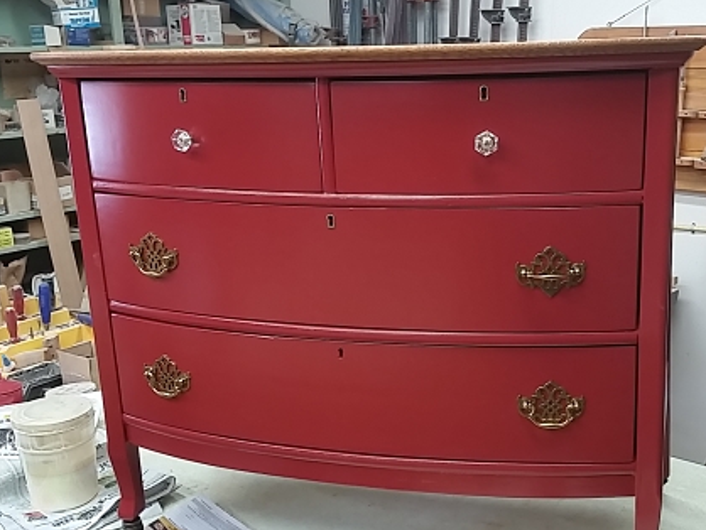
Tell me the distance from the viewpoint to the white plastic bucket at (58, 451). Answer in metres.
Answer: 1.994 metres
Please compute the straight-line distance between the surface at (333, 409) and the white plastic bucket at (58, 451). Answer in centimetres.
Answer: 51.7 centimetres
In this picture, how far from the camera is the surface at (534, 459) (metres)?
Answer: 1.765 metres
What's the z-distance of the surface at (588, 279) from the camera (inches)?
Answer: 67.1 inches
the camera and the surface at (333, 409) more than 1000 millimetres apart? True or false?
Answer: true
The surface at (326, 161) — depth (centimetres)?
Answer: 174.1 centimetres
